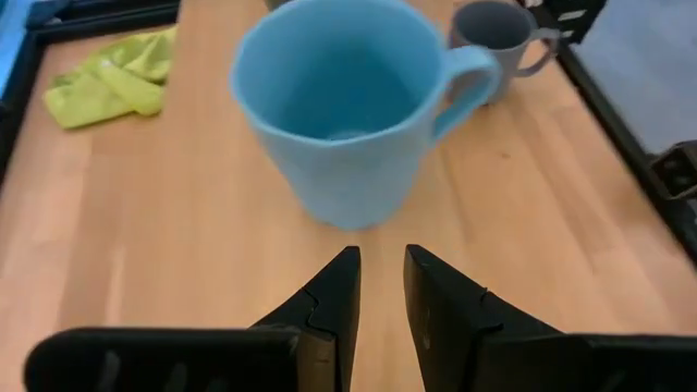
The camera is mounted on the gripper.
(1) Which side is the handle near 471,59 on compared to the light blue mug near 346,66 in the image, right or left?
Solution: right
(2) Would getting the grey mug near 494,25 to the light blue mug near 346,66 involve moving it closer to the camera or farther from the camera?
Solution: closer
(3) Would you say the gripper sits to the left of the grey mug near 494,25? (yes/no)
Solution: Yes
